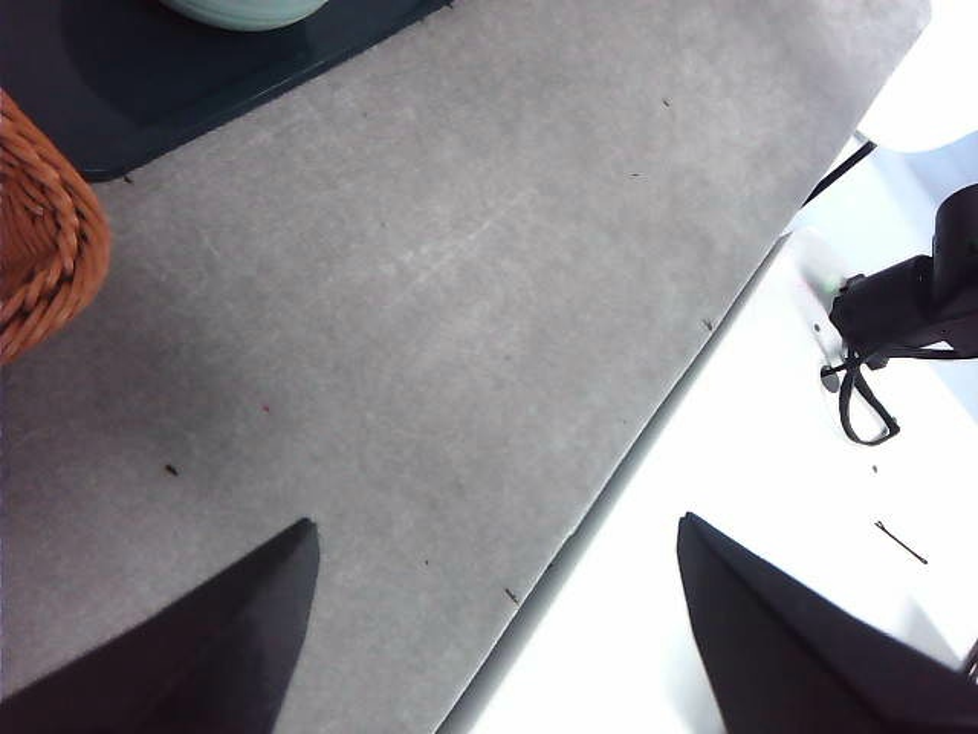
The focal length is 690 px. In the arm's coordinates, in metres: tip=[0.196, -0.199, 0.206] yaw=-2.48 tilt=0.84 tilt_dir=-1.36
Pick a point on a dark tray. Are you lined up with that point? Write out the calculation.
Dark tray: at (124, 80)
Going straight down, the gripper lands at: (298, 598)
Error right in the image: about -0.099 m
Error up in the image: about 0.206 m
Image right, in the arm's axes = (cos(yaw), sin(yaw)) = (cos(-2.48), sin(-2.48)) = (-0.789, -0.614)
Image up, in the arm's axes = (-sin(yaw), cos(yaw)) = (0.614, -0.789)
Move = error right * image right + error up * image up = -0.099 * (-0.789, -0.614) + 0.206 * (0.614, -0.789) = (0.205, -0.102) m
New position = tip + move = (0.196, -0.199) + (0.205, -0.102) = (0.401, -0.301) m
Length of the move = sqrt(0.205^2 + (-0.102)^2) = 0.229 m
Lined up (within 0.02 m)? 0.229 >= 0.02, so no
